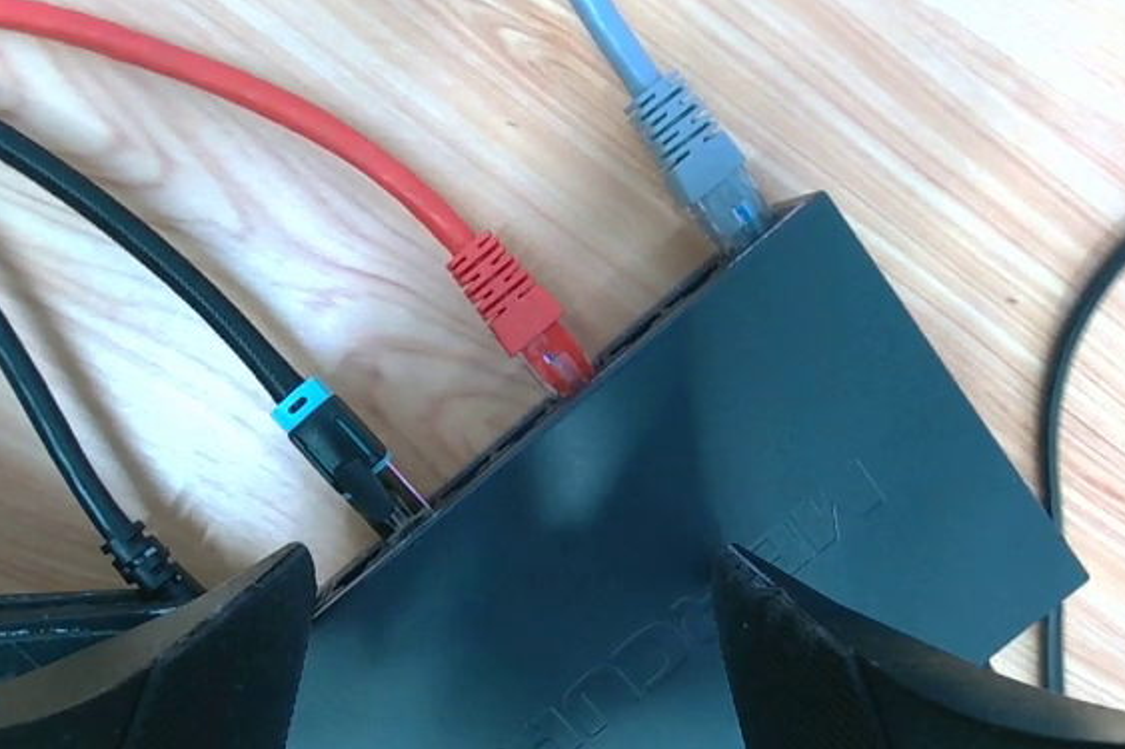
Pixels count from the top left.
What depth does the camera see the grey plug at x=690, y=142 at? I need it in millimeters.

Approximately 141mm.

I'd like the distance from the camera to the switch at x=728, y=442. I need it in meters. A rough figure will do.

Approximately 0.14m.

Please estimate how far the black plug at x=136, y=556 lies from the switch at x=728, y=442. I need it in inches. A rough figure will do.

Approximately 5in.

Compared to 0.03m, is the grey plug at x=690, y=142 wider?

No.

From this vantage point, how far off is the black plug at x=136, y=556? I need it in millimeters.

Approximately 148mm.

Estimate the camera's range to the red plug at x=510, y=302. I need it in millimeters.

Approximately 144mm.

